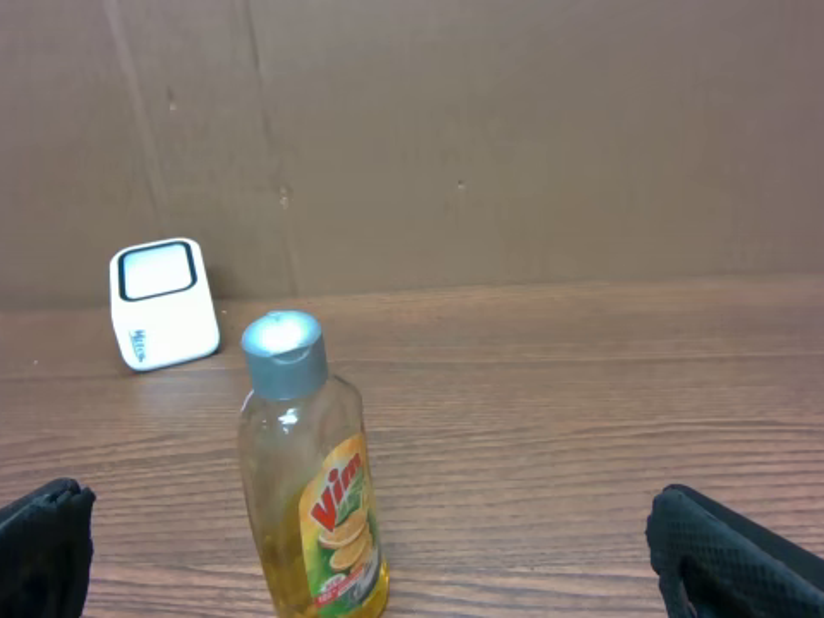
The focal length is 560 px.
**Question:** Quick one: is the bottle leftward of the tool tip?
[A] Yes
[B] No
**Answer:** A

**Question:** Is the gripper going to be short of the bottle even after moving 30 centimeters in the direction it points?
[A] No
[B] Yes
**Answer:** A

